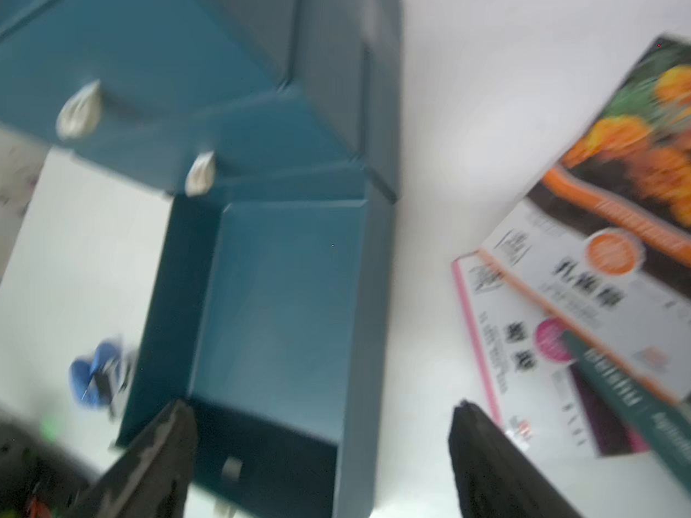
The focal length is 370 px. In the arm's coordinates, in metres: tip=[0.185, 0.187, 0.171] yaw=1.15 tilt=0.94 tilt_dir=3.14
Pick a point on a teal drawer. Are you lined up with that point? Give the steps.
Teal drawer: at (268, 307)
Where the gripper would land, going straight down: (445, 389)
Error right in the picture ~ -0.136 m
Error up in the picture ~ 0.055 m
Picture right, in the arm's axes = (cos(yaw), sin(yaw)) = (cos(1.15), sin(1.15)) = (0.408, 0.913)
Picture up, in the arm's axes = (-sin(yaw), cos(yaw)) = (-0.913, 0.408)
Move = error right * picture right + error up * picture up = -0.136 * (0.408, 0.913) + 0.055 * (-0.913, 0.408) = (-0.106, -0.102) m
Target = tip + move = (0.185, 0.187) + (-0.106, -0.102) = (0.079, 0.085) m
Distance to move = sqrt((-0.106)**2 + (-0.102)**2) = 0.147 m
Lined up (within 0.02 m)? 0.147 >= 0.02, so no
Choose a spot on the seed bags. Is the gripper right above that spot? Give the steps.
Seed bags: at (674, 226)
Where the gripper would land, going straight down: (445, 389)
Error right in the picture ~ 0.130 m
Error up in the picture ~ 0.079 m
Picture right, in the arm's axes = (cos(yaw), sin(yaw)) = (cos(1.15), sin(1.15)) = (0.408, 0.913)
Picture up, in the arm's axes = (-sin(yaw), cos(yaw)) = (-0.913, 0.408)
Move = error right * picture right + error up * picture up = 0.130 * (0.408, 0.913) + 0.079 * (-0.913, 0.408) = (-0.019, 0.151) m
Target = tip + move = (0.185, 0.187) + (-0.019, 0.151) = (0.166, 0.338) m
Distance to move = sqrt((-0.019)**2 + 0.151**2) = 0.152 m
Lined up (within 0.02 m)? 0.152 >= 0.02, so no
